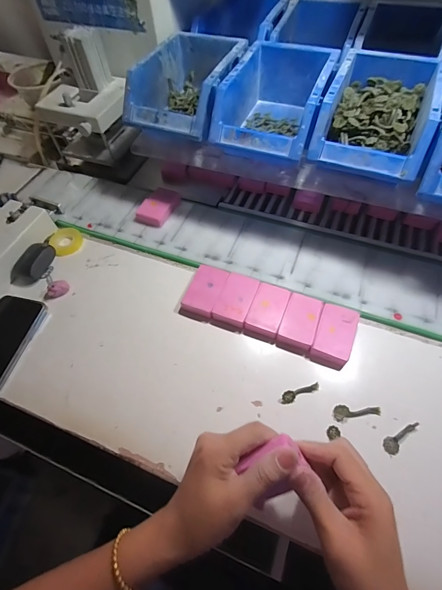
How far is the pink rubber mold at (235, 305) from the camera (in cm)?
43.0
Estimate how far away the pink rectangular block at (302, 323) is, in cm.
40.9
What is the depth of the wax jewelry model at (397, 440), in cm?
34.2
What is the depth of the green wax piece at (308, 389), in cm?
36.6
